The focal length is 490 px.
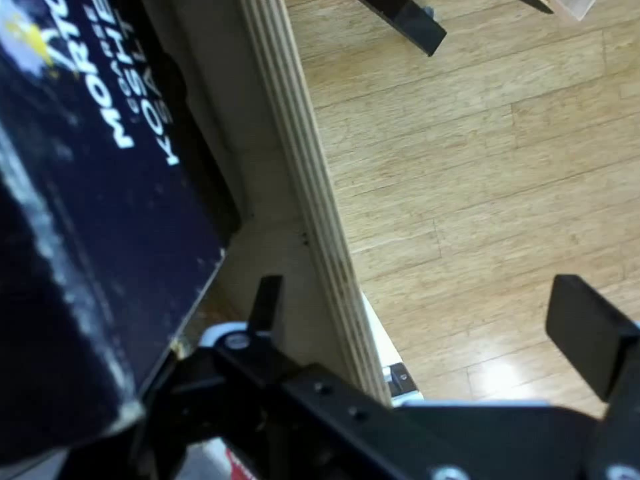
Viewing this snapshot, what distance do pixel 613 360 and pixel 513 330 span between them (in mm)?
1709

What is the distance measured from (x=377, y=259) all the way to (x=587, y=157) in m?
0.751

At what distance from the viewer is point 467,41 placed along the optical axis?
1.435 m

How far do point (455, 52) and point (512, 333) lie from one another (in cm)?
95.7

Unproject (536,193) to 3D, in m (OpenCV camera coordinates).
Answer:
(0.701, -0.152, 1.582)

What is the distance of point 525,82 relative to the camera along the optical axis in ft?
4.879

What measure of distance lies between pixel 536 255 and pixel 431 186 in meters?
0.451

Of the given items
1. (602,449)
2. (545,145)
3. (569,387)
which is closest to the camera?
(602,449)

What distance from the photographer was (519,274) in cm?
164.8

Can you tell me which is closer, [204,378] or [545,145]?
[204,378]

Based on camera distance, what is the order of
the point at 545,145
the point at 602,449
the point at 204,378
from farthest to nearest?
1. the point at 545,145
2. the point at 204,378
3. the point at 602,449

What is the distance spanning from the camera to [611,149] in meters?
1.575

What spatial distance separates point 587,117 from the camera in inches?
60.58

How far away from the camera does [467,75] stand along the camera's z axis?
4.788ft

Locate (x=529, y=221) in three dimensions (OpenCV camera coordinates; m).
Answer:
(0.688, -0.060, 1.603)

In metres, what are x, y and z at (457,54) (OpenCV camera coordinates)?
(0.405, -0.547, 1.440)

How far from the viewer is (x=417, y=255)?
62.51 inches

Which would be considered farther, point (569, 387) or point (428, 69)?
point (569, 387)

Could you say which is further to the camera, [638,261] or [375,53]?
[638,261]

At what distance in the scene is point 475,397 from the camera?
175.8cm

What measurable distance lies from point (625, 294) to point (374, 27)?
4.133 feet

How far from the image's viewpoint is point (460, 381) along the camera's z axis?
1.736m

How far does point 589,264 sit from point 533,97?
2.001 feet
